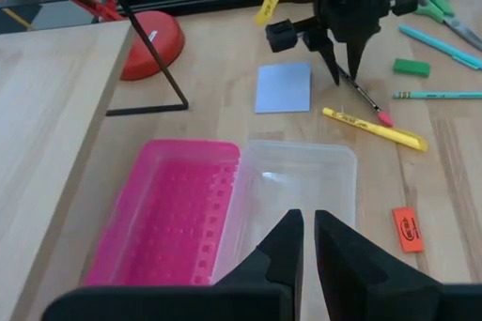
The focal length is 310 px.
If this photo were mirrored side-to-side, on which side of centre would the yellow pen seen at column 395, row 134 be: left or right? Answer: left
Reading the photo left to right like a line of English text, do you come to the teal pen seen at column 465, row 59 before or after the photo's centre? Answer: after
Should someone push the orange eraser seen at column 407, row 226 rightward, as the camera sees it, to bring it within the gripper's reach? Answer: no
